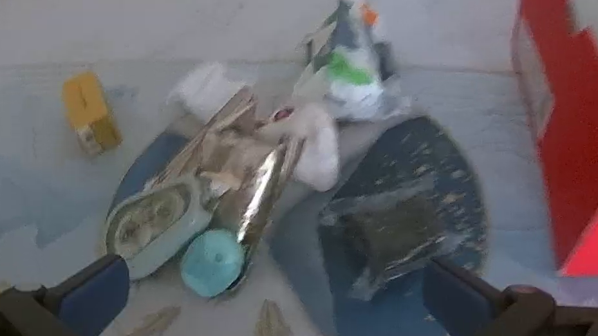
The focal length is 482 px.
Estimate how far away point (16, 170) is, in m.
0.365
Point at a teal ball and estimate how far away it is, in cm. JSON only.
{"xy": [211, 262], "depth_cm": 25.0}
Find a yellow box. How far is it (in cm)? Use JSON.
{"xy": [90, 112], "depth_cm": 34.9}
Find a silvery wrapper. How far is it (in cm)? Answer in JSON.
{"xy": [262, 194], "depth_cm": 26.4}
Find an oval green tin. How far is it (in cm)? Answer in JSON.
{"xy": [159, 218], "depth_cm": 26.7}
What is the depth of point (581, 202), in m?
0.212
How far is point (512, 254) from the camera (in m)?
0.253
